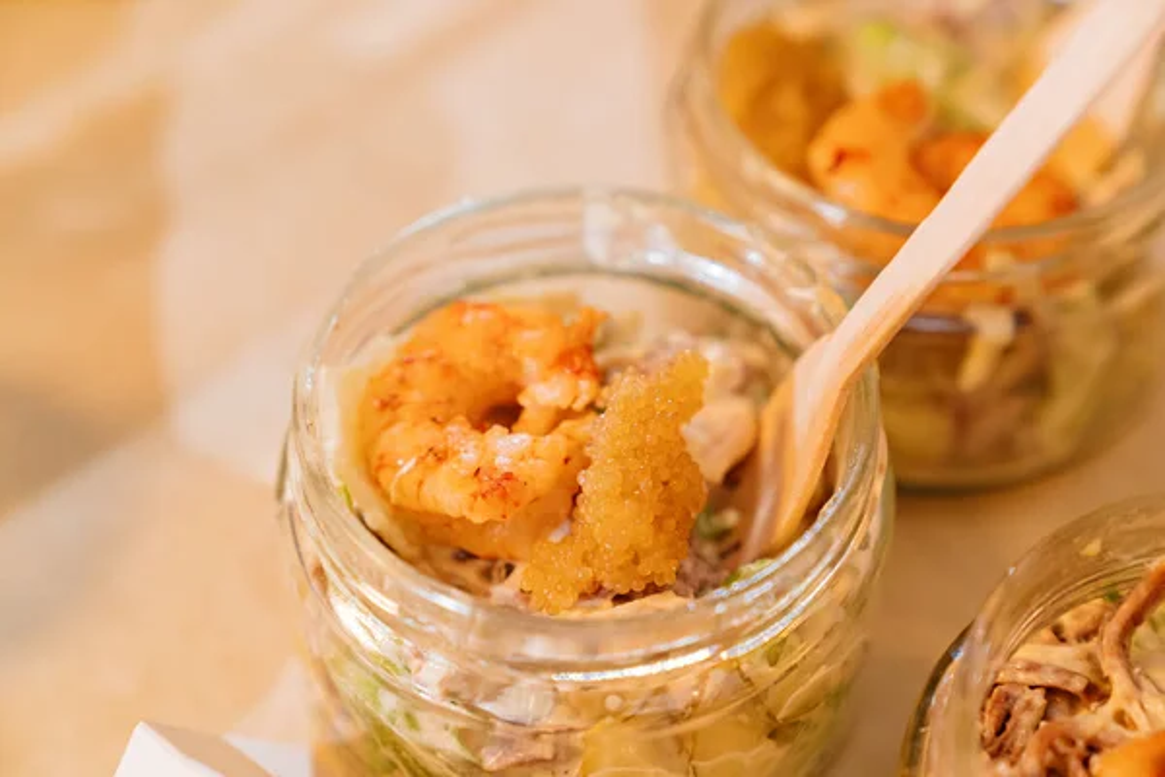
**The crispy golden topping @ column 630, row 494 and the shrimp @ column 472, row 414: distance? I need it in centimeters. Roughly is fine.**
About 3 cm.

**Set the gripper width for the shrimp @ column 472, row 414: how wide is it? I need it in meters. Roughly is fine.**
About 0.03 m.

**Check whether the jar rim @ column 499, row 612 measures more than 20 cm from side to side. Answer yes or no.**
No.

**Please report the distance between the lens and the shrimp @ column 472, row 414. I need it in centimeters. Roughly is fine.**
About 28 cm.

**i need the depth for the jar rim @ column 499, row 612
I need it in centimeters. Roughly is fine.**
About 25 cm.

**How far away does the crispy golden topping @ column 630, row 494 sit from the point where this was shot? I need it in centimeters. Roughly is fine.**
About 26 cm.

